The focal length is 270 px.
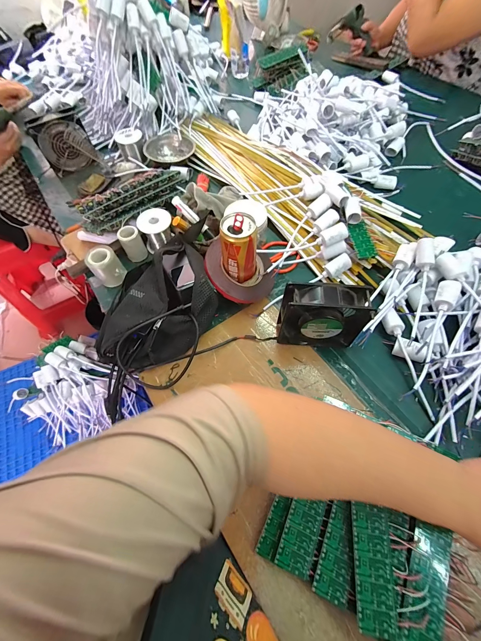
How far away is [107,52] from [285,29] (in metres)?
0.831

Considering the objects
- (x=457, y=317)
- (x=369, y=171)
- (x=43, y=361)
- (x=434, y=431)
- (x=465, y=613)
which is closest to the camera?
(x=465, y=613)

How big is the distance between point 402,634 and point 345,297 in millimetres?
362

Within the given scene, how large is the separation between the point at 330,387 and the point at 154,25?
0.922 m

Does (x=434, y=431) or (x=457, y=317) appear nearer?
(x=434, y=431)

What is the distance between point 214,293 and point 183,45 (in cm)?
72.5

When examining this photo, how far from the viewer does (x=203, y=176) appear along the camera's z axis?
66.3 centimetres

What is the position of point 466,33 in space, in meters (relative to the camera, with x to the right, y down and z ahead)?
(0.635, -0.805, 0.763)

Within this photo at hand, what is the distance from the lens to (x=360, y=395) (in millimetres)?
422

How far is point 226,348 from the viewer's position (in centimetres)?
46.3

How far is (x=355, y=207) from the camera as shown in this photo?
0.519 metres

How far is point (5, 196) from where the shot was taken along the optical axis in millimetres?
904

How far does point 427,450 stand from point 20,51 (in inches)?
69.22

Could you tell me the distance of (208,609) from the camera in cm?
26.1

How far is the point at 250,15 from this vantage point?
1.007 m

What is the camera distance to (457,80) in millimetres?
895

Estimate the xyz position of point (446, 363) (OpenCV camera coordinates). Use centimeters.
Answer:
(31.0, 6.4, 40.9)

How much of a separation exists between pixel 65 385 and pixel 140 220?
50.6 centimetres

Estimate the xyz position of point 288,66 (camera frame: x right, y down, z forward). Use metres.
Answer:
(0.163, -0.857, 0.916)

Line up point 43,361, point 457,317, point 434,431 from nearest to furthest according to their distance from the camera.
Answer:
point 434,431 < point 457,317 < point 43,361

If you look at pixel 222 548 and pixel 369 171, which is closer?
pixel 222 548

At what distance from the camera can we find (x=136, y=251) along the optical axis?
0.571 m

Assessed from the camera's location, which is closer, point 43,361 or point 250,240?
point 250,240
